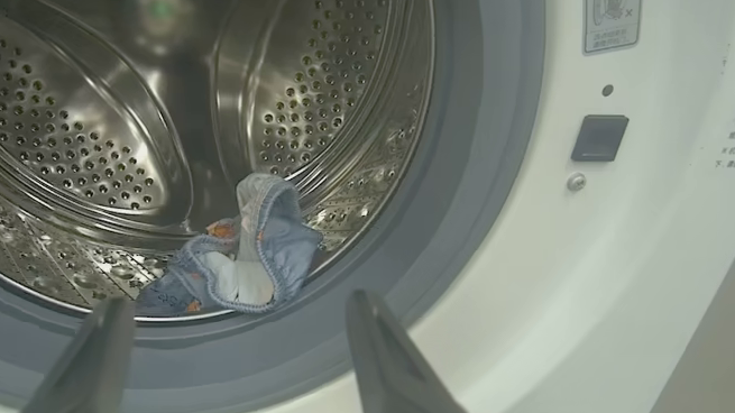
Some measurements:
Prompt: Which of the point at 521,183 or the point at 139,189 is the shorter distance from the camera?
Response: the point at 521,183

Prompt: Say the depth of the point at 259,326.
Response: approx. 0.326 m

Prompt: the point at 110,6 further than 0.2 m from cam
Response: yes

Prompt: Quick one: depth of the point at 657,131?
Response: approx. 0.287 m

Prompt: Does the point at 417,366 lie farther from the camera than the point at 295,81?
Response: no

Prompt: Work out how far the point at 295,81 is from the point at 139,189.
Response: approx. 0.205 m

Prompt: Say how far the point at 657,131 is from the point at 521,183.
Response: approx. 0.063 m

